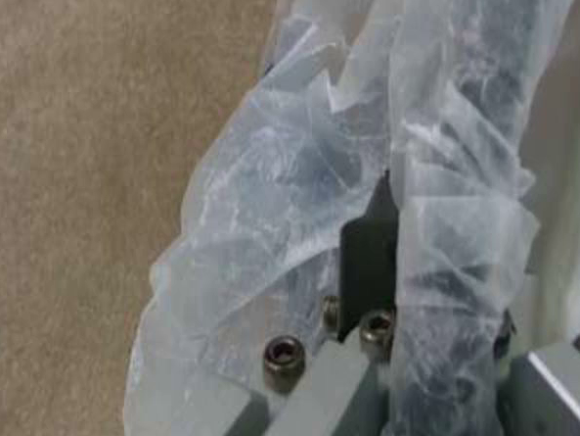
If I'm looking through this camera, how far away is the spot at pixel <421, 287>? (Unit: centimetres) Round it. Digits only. 10
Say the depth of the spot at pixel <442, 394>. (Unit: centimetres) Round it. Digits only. 9
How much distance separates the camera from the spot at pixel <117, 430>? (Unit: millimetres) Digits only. 391
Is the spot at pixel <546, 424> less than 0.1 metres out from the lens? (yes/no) yes
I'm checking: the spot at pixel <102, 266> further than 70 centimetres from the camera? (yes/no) no
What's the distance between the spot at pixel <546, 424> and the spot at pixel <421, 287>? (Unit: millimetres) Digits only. 30
